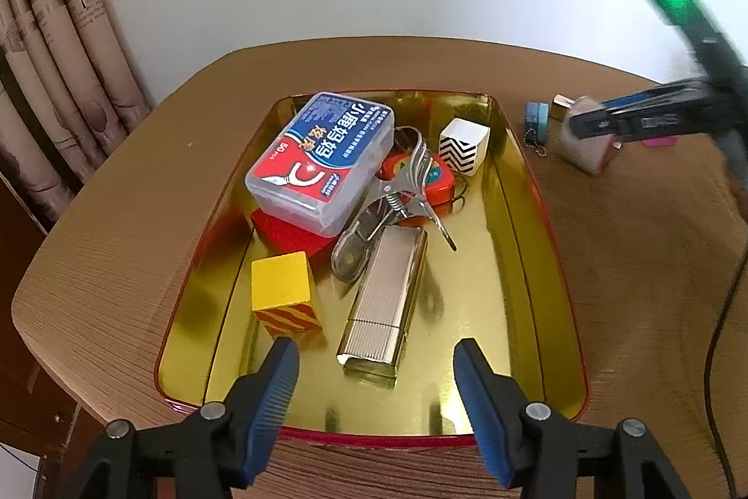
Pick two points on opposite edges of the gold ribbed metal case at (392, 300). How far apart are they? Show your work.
Actual span ≈ 2.9 cm
Edges: (358, 291), (413, 307)
Span in pixels = √((413 - 358)² + (307 - 291)²) = 57 px
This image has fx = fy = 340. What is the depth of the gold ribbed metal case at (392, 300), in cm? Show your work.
Depth = focal length × actual span / span in pixels = 340 × 2.9 / 57 = 17.3 cm
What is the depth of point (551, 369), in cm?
14.7
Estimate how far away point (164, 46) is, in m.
0.560
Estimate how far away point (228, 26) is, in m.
0.518
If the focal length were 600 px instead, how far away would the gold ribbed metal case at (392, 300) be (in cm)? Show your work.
Depth = focal length × actual span / span in pixels = 600 × 2.9 / 57 = 30.5 cm
